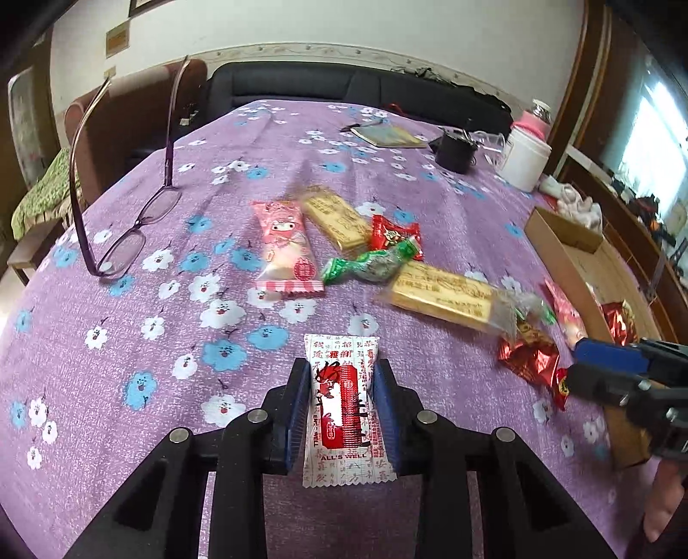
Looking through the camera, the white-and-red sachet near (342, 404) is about 4.3 in away.
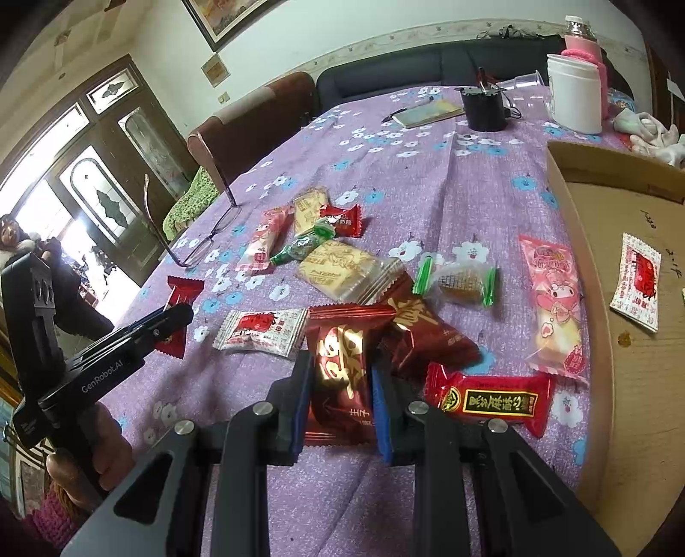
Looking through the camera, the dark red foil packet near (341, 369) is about 4.2 in away.
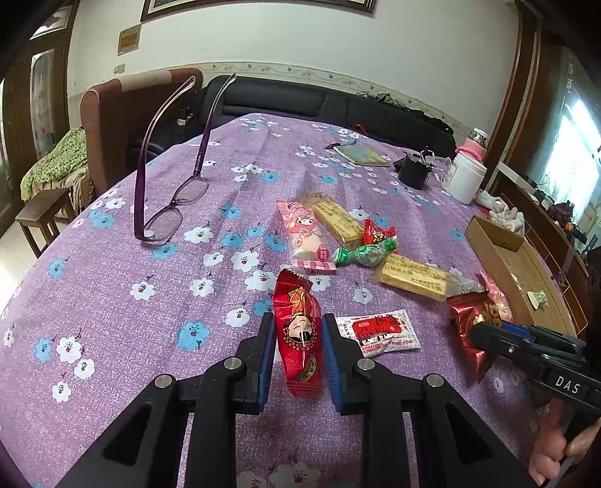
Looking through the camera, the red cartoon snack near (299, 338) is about 4.2 in away.
